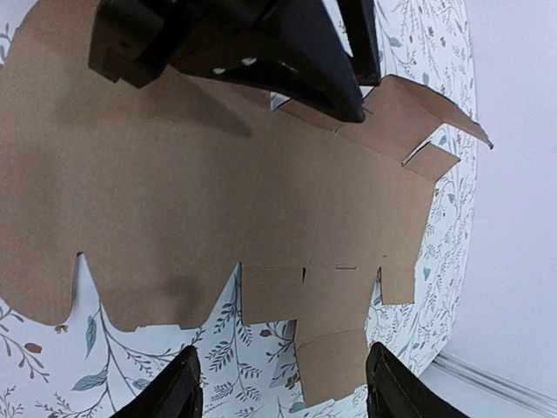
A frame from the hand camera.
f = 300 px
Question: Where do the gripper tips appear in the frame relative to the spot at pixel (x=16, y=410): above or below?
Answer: above

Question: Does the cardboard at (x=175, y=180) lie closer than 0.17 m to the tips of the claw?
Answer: yes

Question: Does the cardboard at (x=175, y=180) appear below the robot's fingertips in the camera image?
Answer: no

